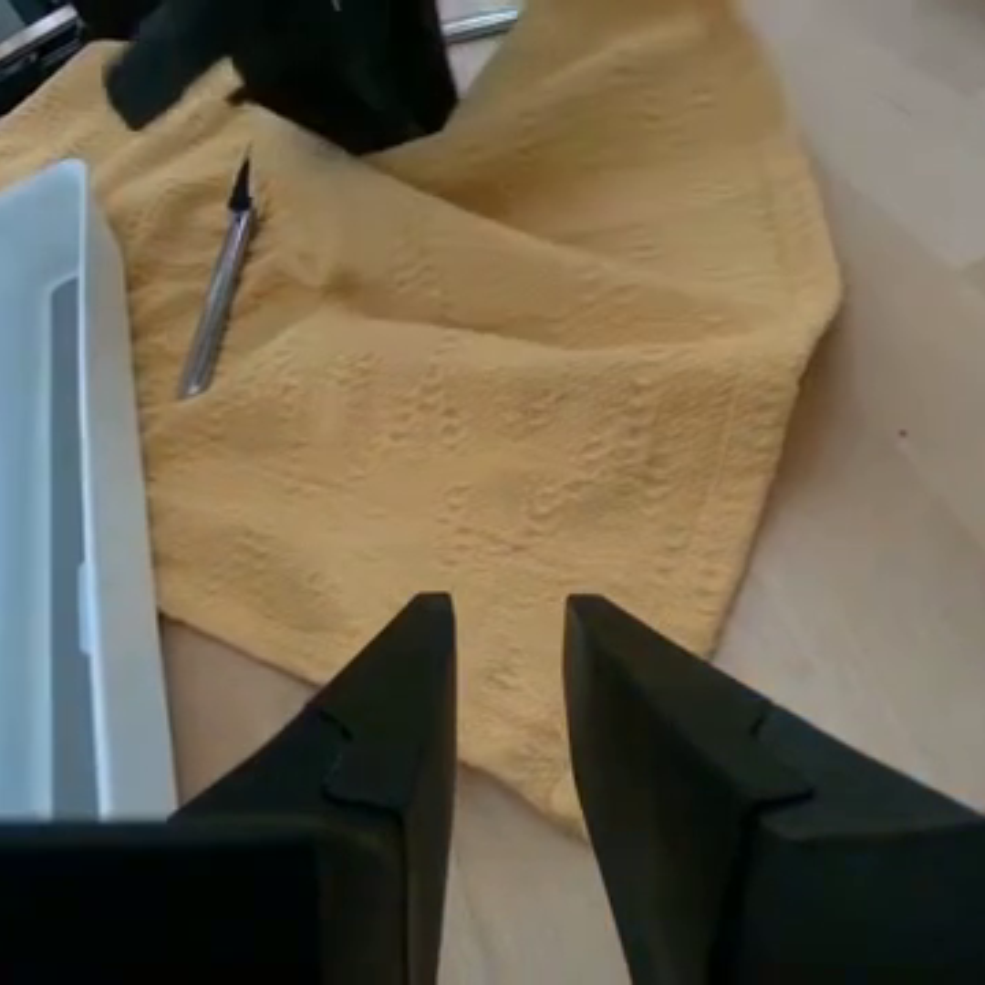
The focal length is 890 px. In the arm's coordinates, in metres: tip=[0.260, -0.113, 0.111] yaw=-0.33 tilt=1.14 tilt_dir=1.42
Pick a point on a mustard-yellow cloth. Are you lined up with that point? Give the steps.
Mustard-yellow cloth: at (534, 305)
Spot straight below the gripper: (665, 917)
Error right in the picture ≈ -0.006 m
Error up in the picture ≈ 0.188 m
Picture right, in the arm's axes = (cos(yaw), sin(yaw)) = (cos(-0.33), sin(-0.33)) = (0.946, -0.324)
Picture up, in the arm's axes = (-sin(yaw), cos(yaw)) = (0.324, 0.946)
Move = error right * picture right + error up * picture up = -0.006 * (0.946, -0.324) + 0.188 * (0.324, 0.946) = (0.055, 0.180) m
Goal = tip + move = (0.260, -0.113) + (0.055, 0.180) = (0.315, 0.067) m
Distance to move = sqrt(0.055^2 + 0.180^2) = 0.188 m
Lined up (within 0.02 m)? 0.188 >= 0.02, so no
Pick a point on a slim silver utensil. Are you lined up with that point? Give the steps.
Slim silver utensil: at (220, 299)
Spot straight below the gripper: (665, 917)
Error right in the picture ≈ -0.139 m
Error up in the picture ≈ 0.256 m
Picture right, in the arm's axes = (cos(yaw), sin(yaw)) = (cos(-0.33), sin(-0.33)) = (0.946, -0.324)
Picture up, in the arm's axes = (-sin(yaw), cos(yaw)) = (0.324, 0.946)
Move = error right * picture right + error up * picture up = -0.139 * (0.946, -0.324) + 0.256 * (0.324, 0.946) = (-0.049, 0.287) m
Goal = tip + move = (0.260, -0.113) + (-0.049, 0.287) = (0.211, 0.174) m
Distance to move = sqrt((-0.049)^2 + 0.287^2) = 0.291 m
Lined up (within 0.02 m)? 0.291 >= 0.02, so no
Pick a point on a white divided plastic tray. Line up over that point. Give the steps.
White divided plastic tray: at (20, 337)
Spot straight below the gripper: (665, 917)
Error right in the picture ≈ -0.236 m
Error up in the picture ≈ 0.260 m
Picture right, in the arm's axes = (cos(yaw), sin(yaw)) = (cos(-0.33), sin(-0.33)) = (0.946, -0.324)
Picture up, in the arm's axes = (-sin(yaw), cos(yaw)) = (0.324, 0.946)
Move = error right * picture right + error up * picture up = -0.236 * (0.946, -0.324) + 0.260 * (0.324, 0.946) = (-0.139, 0.322) m
Goal = tip + move = (0.260, -0.113) + (-0.139, 0.322) = (0.121, 0.209) m
Distance to move = sqrt((-0.139)^2 + 0.322^2) = 0.351 m
Already lined up (within 0.02 m)? 0.351 >= 0.02, so no
